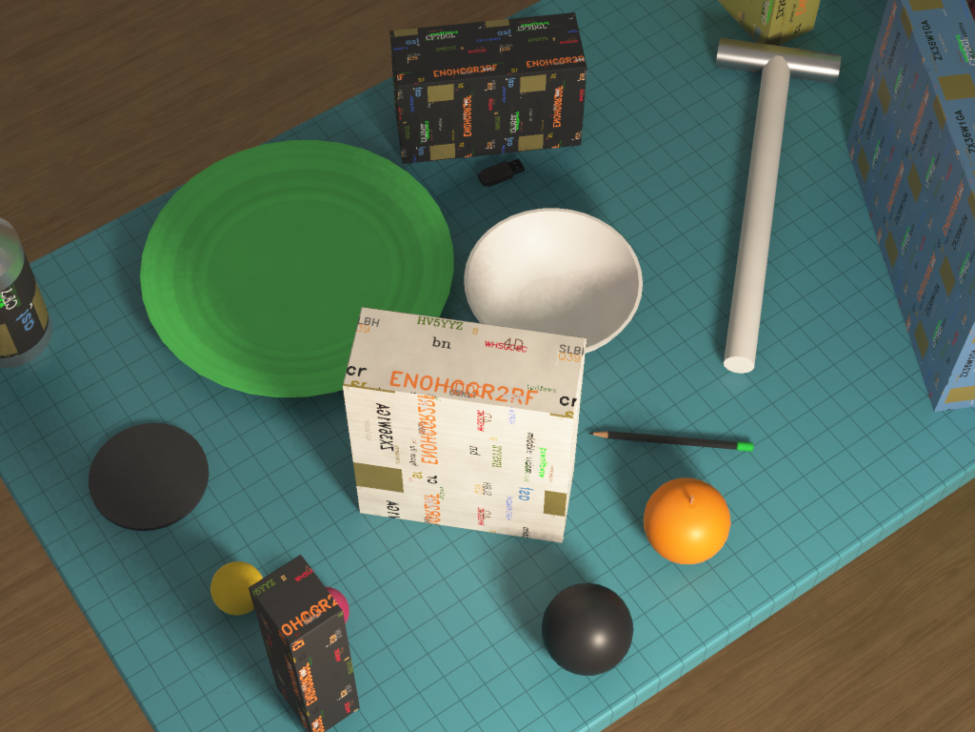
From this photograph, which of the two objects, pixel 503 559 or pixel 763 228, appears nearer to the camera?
pixel 503 559

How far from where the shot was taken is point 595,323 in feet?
4.645

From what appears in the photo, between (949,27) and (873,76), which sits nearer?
(949,27)

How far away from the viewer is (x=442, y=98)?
1441 millimetres

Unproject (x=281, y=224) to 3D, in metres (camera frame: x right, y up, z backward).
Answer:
(-0.177, 0.121, -1.470)

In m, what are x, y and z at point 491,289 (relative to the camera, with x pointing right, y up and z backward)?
(0.004, 0.064, -1.423)

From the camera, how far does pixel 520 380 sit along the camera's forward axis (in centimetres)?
116.6

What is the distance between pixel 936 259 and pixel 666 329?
226mm

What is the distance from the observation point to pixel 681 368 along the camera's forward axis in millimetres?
1400

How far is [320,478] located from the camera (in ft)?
4.417

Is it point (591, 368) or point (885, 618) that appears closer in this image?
point (591, 368)

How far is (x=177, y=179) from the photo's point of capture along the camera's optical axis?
2.691 metres

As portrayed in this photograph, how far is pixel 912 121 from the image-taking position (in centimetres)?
134.3

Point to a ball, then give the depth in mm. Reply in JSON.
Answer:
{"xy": [587, 629], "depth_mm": 1212}

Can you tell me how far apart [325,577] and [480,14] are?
1.744 metres

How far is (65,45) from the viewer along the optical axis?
2.836 m

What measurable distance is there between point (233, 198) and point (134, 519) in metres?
0.309

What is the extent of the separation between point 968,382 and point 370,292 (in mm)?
490
